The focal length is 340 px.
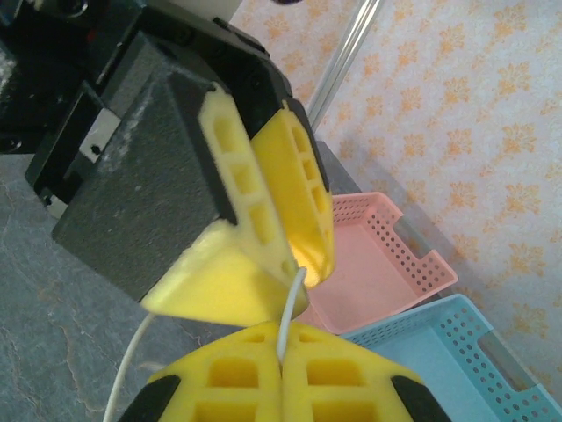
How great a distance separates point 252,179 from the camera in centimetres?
8.9

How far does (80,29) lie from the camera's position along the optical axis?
86mm

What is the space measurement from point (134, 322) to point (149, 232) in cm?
36.5

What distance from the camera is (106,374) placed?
34.3 cm

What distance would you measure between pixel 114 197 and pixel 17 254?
16.36 inches

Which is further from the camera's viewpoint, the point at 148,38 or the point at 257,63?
the point at 257,63

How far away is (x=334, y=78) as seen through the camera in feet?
2.769

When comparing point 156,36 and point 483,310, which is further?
point 483,310

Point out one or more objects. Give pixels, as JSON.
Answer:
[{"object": "white cable", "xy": [291, 308]}]

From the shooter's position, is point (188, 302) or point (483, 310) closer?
point (188, 302)

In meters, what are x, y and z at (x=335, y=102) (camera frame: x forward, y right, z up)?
(0.874, 0.129, 0.269)

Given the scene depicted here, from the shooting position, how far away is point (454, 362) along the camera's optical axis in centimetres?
53.0

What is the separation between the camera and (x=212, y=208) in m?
0.070

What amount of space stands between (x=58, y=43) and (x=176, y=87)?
39mm

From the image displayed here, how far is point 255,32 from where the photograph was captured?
2.308 feet

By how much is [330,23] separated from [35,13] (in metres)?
0.783

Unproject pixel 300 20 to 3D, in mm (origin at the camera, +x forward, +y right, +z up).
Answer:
(723, 34, 397)

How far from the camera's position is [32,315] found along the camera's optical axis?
0.355 meters
